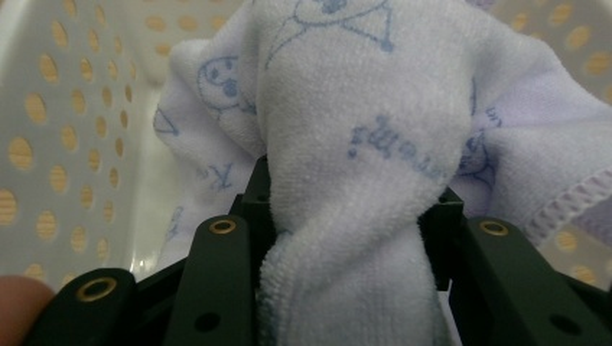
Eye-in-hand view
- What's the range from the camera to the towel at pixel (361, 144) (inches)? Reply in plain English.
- From where the picture was taken, the towel at pixel (361, 144) is about 2.6 in away.
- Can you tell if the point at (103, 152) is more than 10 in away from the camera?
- no
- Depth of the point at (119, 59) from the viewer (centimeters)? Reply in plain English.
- The point at (119, 59) lies at roughly 14.4 cm from the camera.
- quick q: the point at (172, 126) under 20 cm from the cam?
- yes
